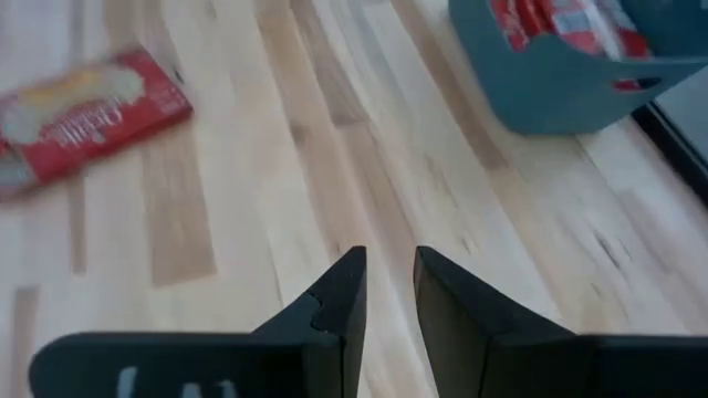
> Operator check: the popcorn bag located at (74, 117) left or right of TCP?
left
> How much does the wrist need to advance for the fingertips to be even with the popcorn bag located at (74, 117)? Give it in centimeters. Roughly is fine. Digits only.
22
